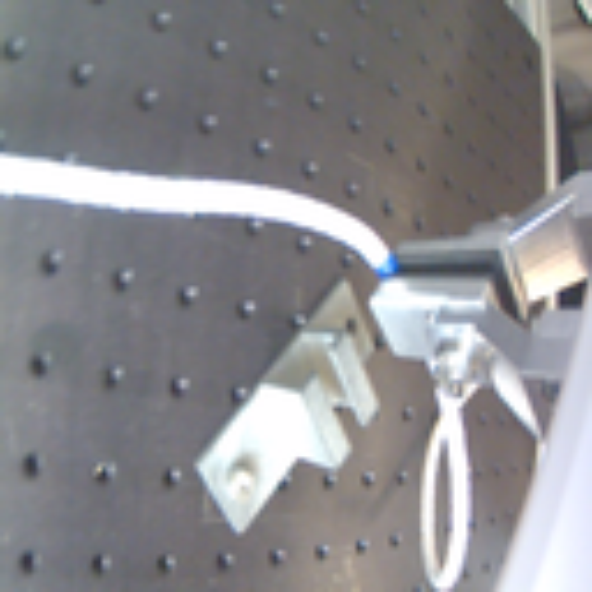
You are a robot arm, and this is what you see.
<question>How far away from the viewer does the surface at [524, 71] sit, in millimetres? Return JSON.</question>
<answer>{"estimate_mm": 342}</answer>
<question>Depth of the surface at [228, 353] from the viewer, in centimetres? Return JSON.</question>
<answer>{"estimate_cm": 18.2}</answer>
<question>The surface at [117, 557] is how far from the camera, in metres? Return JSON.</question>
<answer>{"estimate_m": 0.153}</answer>
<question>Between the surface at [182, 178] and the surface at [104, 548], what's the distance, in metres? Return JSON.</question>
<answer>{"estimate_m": 0.101}</answer>
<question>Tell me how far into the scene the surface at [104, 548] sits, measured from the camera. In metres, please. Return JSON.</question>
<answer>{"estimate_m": 0.150}</answer>
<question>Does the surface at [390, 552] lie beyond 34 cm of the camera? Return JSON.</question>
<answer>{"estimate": false}</answer>
